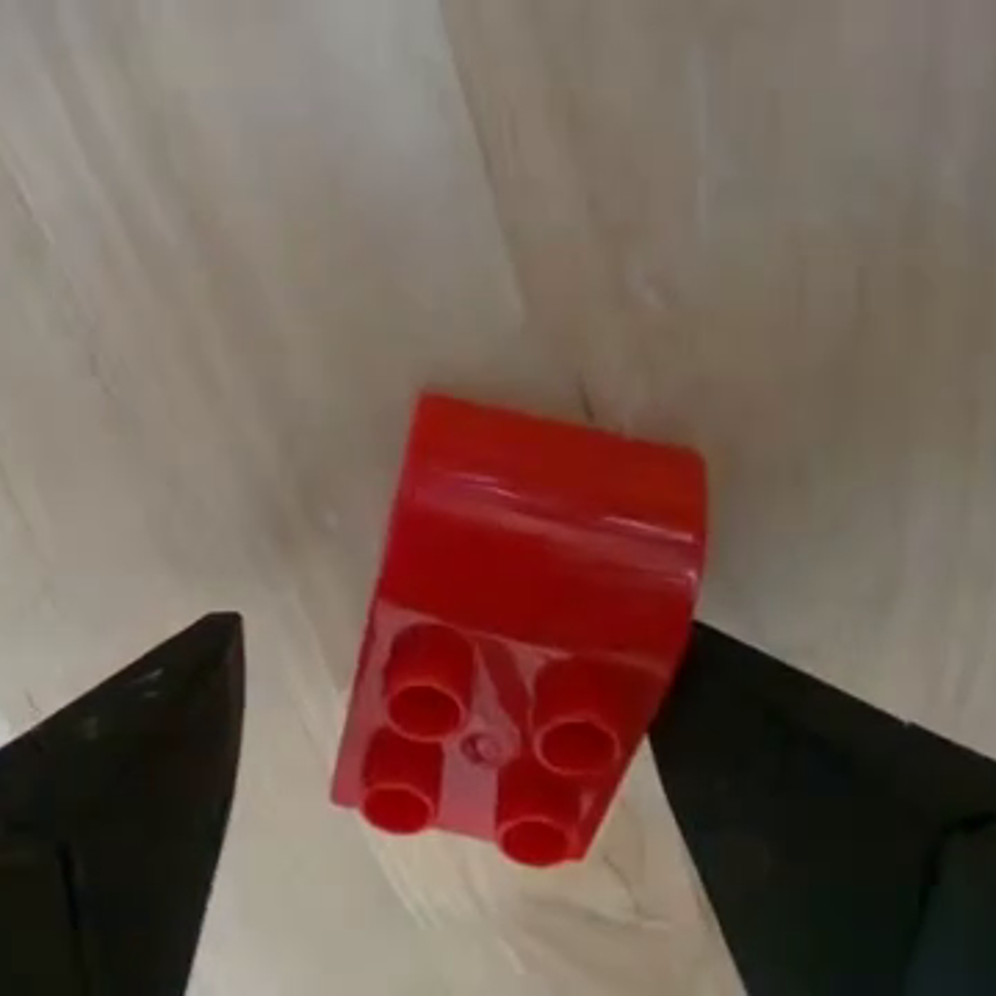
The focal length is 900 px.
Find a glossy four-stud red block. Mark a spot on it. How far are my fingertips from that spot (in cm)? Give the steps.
Where the fingertips would meet: at (455, 663), depth ≈ 11.0 cm
Glossy four-stud red block: at (529, 643), depth ≈ 9.0 cm
Forward = object depth - fingertip depth = 9.0 - 11.0 = -2.0 cm
Right of the fingertips ≈ 0.6 cm
Down from the fingertips ≈ -0.5 cm
Distance = √(forward² + right² + down²) = √((-2.0)² + 0.6² + (-0.5)²) = 2.1 cm
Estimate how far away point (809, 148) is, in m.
0.08
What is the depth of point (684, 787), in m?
0.10
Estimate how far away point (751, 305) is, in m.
0.09
